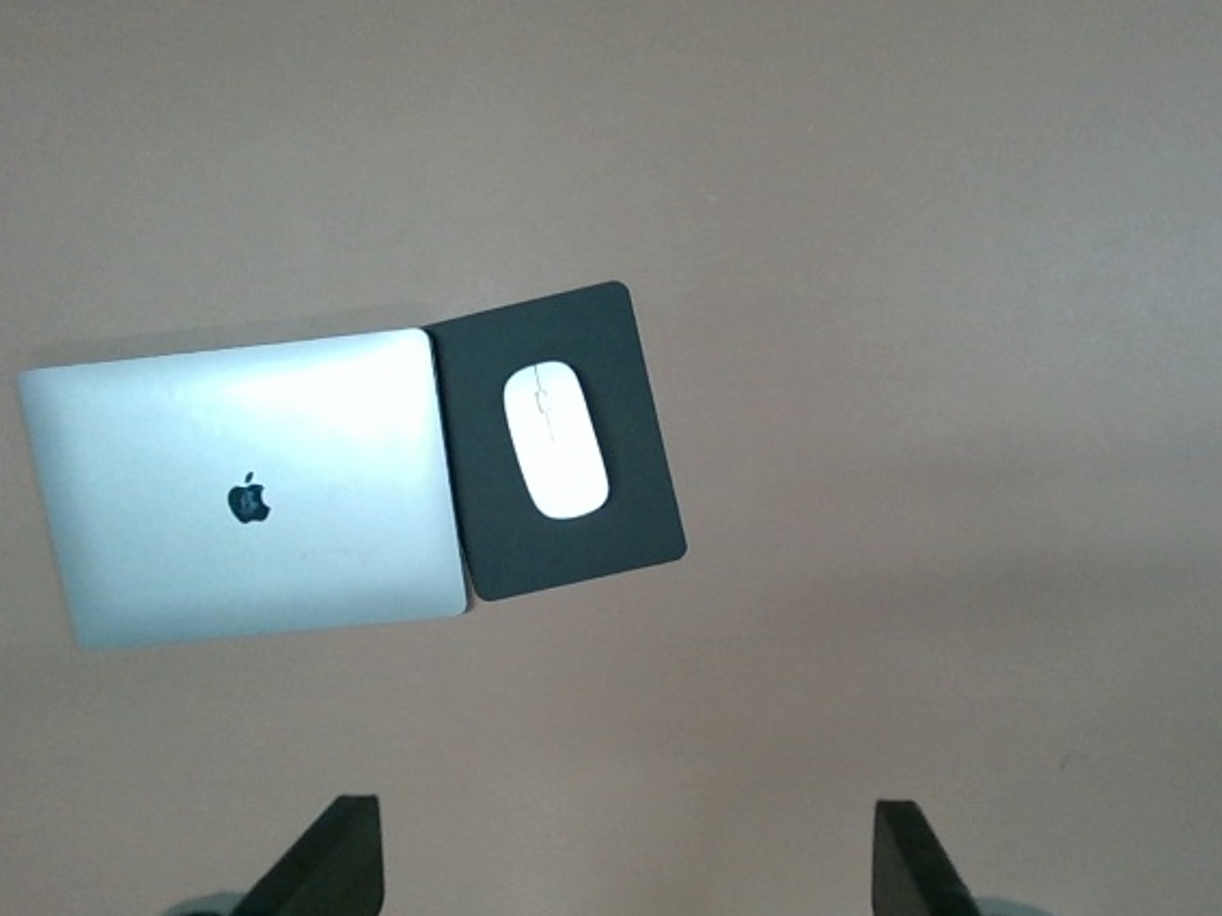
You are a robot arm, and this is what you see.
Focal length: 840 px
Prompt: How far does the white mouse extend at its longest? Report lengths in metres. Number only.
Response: 0.112

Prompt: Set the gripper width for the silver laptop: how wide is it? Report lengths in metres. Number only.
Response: 0.208

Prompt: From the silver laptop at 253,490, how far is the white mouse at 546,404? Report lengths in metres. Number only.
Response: 0.226

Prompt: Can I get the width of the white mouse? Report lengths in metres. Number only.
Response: 0.059

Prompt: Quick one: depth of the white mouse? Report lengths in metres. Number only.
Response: 0.594

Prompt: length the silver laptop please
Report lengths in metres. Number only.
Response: 0.300

